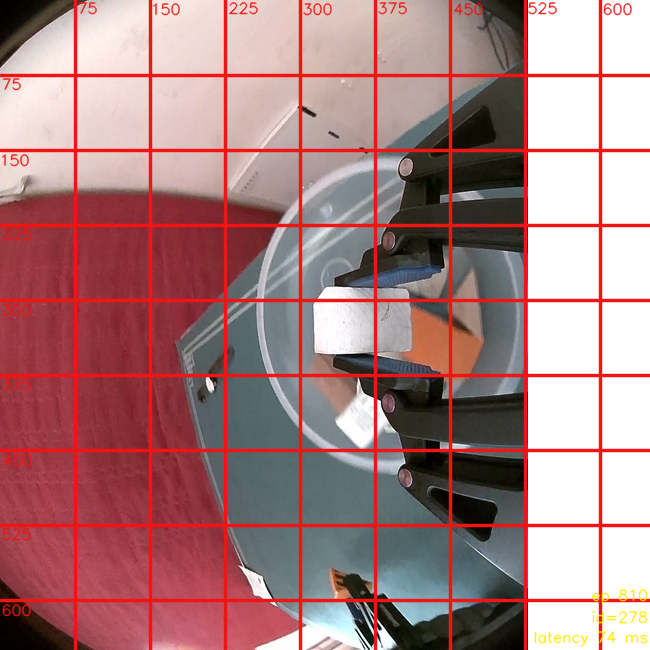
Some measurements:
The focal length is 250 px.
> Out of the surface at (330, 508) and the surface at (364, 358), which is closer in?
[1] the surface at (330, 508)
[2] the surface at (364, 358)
2
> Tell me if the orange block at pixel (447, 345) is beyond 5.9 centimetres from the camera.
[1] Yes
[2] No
1
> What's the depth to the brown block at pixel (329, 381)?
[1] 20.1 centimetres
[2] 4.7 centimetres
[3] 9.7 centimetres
1
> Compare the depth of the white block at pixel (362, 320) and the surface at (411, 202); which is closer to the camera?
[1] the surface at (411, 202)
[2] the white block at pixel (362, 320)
1
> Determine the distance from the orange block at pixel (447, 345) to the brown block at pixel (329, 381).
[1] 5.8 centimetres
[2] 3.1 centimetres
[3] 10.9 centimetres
3
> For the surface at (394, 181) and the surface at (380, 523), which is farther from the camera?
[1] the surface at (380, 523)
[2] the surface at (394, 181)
1
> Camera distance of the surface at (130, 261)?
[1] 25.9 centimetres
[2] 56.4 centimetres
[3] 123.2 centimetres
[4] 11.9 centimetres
2
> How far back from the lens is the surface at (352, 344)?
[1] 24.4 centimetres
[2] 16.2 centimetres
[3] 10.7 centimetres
3
